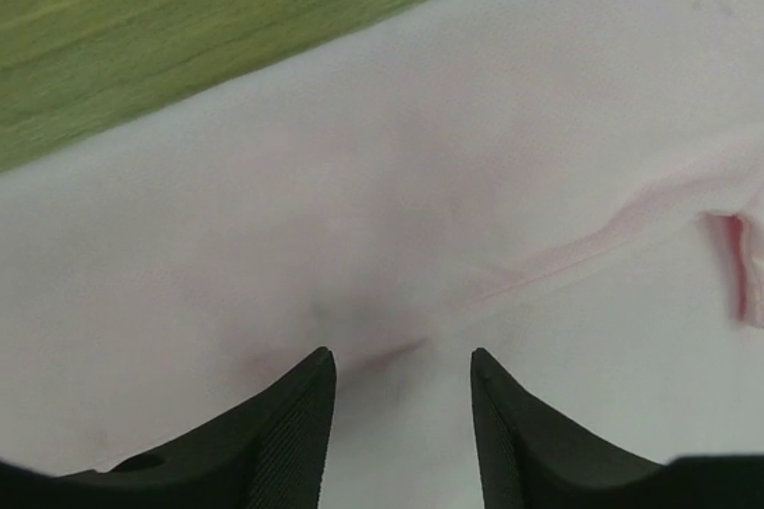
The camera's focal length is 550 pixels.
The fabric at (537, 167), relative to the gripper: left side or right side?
Easy: right.
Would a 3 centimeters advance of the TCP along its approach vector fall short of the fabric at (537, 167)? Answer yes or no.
yes
